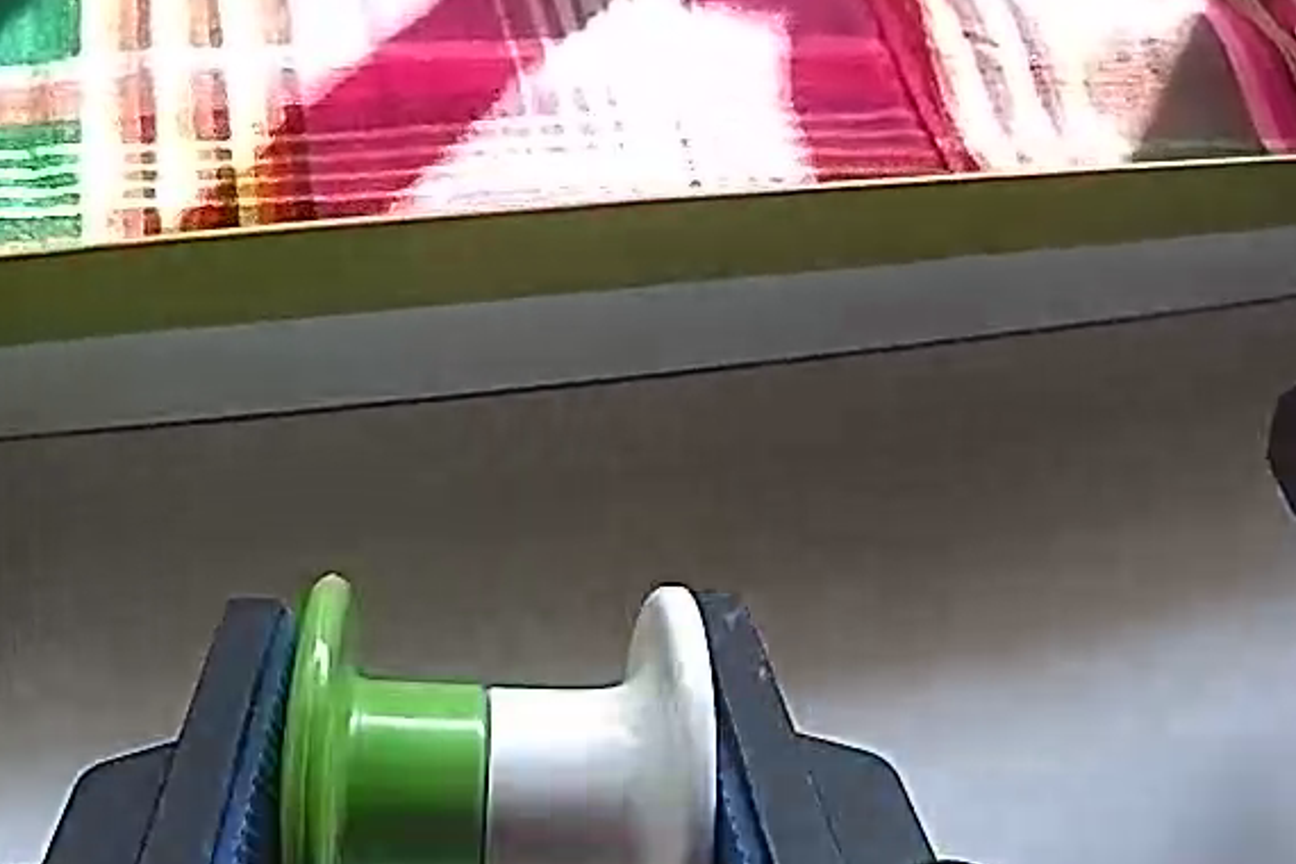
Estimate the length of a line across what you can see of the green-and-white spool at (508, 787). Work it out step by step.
Real size ≈ 3.1 cm
Edges: (283, 780), (715, 795)
Apparent size = √((715 - 283)² + (795 - 780)²) = 432 px
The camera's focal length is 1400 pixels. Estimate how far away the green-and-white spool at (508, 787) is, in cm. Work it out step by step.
Depth = focal length × real size / apparent size = 1400 × 3.1 / 432 = 10.0 cm
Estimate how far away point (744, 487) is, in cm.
16.6
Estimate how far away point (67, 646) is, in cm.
14.5
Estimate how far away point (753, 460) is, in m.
0.17
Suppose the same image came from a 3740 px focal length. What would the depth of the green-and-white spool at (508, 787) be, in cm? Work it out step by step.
Depth = focal length × real size / apparent size = 3740 × 3.1 / 432 = 26.8 cm
